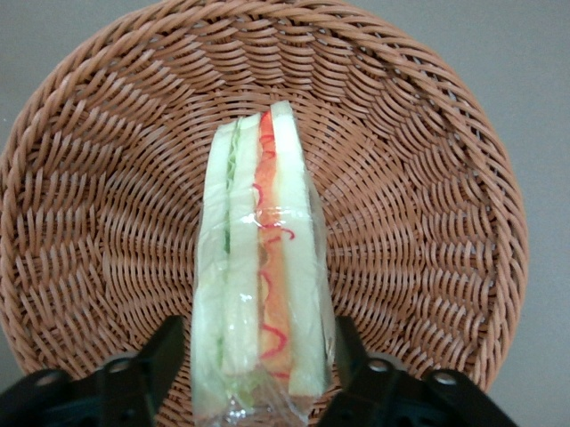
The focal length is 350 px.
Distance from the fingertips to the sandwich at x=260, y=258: 2 in.
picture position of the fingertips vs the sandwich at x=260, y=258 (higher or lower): Lower.
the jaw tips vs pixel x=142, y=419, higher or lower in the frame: Higher.
